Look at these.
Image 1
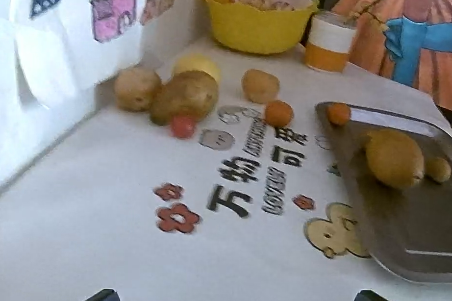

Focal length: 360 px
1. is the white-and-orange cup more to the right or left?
right
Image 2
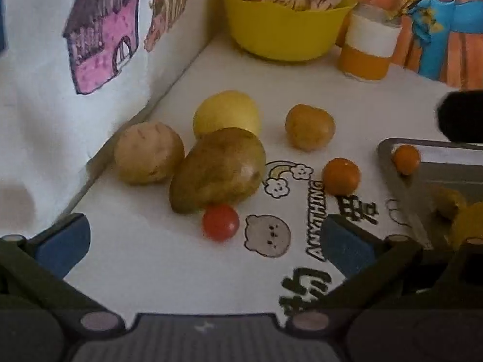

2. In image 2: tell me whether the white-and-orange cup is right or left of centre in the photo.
right
